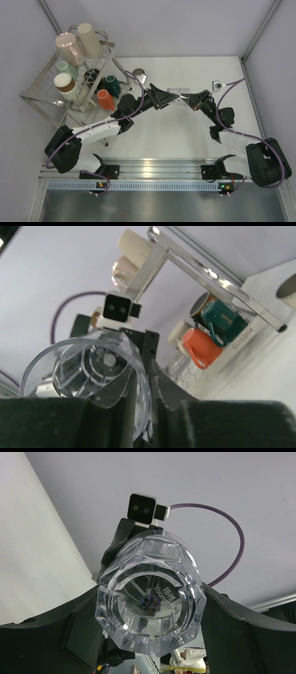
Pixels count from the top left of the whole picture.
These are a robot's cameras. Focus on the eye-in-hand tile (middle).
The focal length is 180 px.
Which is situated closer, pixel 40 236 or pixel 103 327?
pixel 103 327

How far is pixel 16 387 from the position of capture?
2.679 ft

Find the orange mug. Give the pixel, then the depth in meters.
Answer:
[201,347], 0.511 meters

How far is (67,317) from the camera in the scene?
814 millimetres

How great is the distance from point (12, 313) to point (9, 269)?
18.9cm

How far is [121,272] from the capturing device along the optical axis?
1.765ft

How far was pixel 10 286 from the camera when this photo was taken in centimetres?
78.2

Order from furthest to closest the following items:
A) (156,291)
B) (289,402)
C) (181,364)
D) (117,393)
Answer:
(156,291) > (181,364) > (289,402) > (117,393)

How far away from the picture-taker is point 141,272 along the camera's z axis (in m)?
0.428

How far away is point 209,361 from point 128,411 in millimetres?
479

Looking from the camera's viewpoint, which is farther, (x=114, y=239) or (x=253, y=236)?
(x=114, y=239)

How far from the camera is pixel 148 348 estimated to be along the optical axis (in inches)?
9.66

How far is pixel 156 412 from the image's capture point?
0.224ft

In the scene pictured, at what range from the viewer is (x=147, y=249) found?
0.473 m

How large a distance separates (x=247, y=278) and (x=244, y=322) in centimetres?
43.7

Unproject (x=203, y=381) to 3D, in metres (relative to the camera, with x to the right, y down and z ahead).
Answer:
(0.148, 0.115, 0.484)

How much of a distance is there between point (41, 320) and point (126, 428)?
876 millimetres

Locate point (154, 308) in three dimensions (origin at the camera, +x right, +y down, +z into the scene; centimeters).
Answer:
(2.9, -13.9, 82.9)
